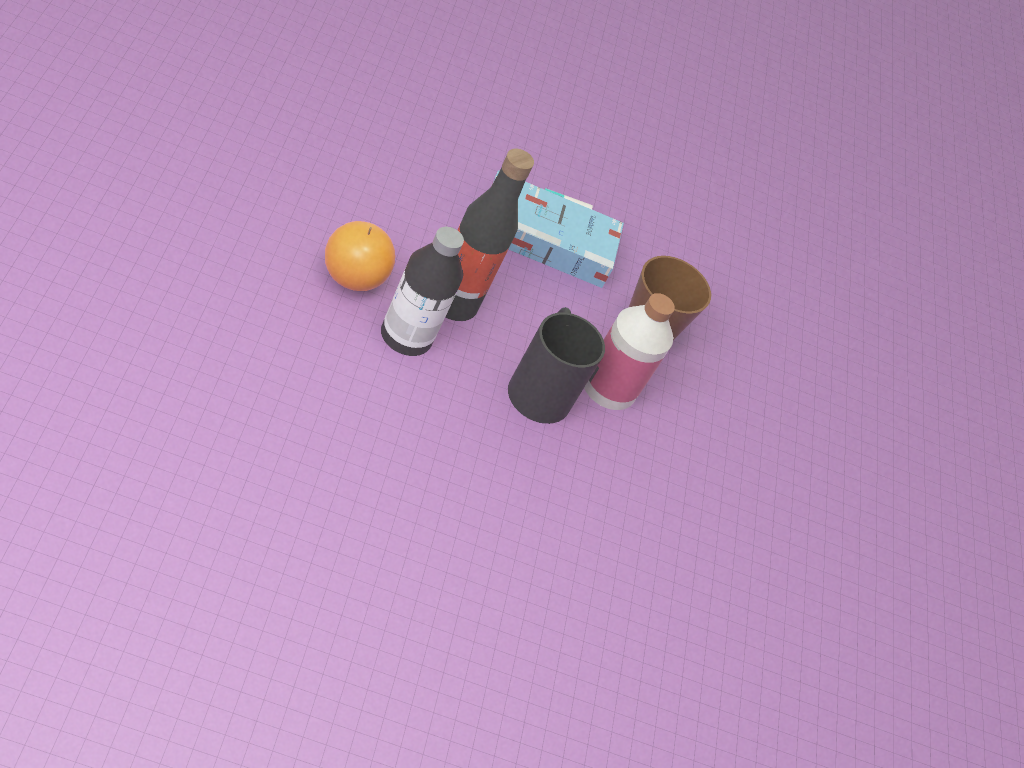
**From where this photo was taken, how far away is the surface at (695, 313)?**
about 1.64 m

**In this picture, how far from the camera is the bottle at (632, 353)?**
about 1.55 m

**What is the distance between the camera and the surface at (428, 229)?**
about 1.70 m

**How far are the bottle at (632, 353) and the box at (566, 235) from each other?**
about 0.24 m

**Say the depth of the box at (566, 235).**
about 1.72 m

